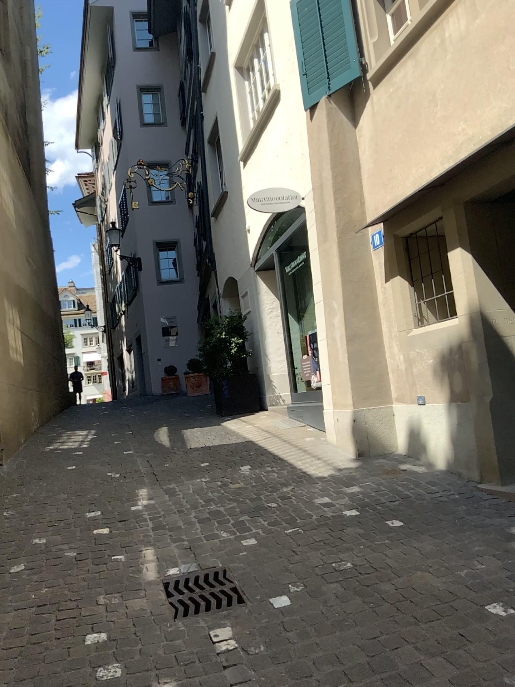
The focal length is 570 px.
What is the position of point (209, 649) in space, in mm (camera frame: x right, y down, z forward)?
(-212, 1326, 2463)

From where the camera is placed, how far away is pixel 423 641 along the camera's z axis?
2.34 m

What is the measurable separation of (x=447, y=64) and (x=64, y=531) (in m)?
4.46

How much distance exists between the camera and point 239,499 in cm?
445

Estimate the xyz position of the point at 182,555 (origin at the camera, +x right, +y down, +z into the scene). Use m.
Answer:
(-0.46, 1.30, 3.47)

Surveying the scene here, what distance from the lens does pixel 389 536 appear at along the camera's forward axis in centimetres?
344

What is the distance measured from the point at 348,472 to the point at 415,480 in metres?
0.65

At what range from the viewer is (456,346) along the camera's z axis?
177 inches

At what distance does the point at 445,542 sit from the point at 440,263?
2.40m

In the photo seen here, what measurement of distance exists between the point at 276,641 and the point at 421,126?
3.99 m

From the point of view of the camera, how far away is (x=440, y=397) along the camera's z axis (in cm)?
473

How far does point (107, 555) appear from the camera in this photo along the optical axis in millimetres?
3539

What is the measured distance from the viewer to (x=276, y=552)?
3.39 m

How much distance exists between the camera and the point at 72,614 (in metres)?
2.82

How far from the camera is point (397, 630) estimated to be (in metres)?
2.44

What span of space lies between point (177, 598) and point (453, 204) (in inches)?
136

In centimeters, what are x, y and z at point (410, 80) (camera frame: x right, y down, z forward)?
(130, -223, 490)
